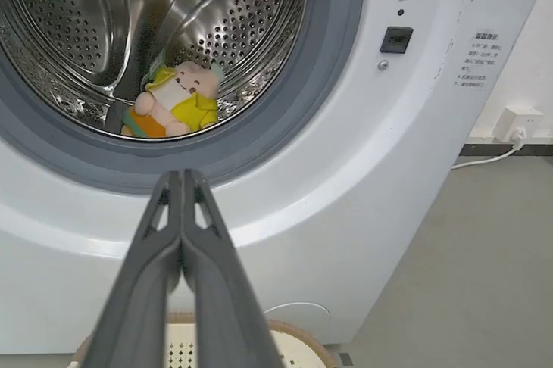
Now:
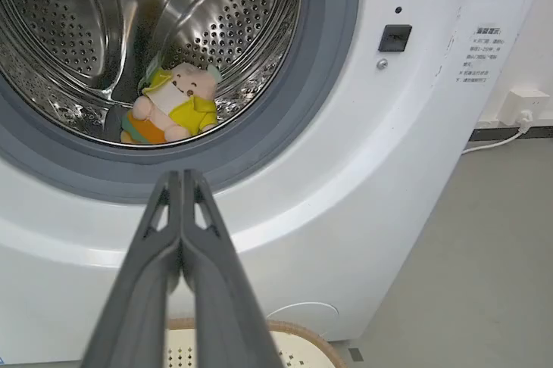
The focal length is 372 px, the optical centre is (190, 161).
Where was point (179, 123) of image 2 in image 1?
[180, 119]
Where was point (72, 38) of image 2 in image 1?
[77, 34]
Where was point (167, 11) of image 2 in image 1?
[173, 12]
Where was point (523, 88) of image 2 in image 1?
[518, 106]
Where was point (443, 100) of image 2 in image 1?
[441, 103]
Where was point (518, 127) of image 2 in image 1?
[512, 144]
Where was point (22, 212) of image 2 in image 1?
[22, 197]
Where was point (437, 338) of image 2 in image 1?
[427, 346]
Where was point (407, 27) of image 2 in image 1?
[409, 30]
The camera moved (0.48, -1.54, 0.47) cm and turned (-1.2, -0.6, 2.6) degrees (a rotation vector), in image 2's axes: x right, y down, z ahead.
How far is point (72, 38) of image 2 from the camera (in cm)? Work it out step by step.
Match in image 1: (77, 34)
Lens distortion: small
With the camera's turn undone = (77, 34) rotated by (1.2, 0.6, -2.6) degrees = (75, 31)
Disparity in y = 31 - 38 = -7 px, too small to triangulate
Estimated depth: about 65.8 cm
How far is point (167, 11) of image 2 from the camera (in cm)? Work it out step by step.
Match in image 1: (173, 12)
Lens distortion: small
With the camera's turn undone = (173, 12) rotated by (1.2, 0.6, -2.6) degrees = (170, 4)
Disparity in y = 4 - 11 = -7 px, too small to triangulate
Estimated depth: about 64.9 cm
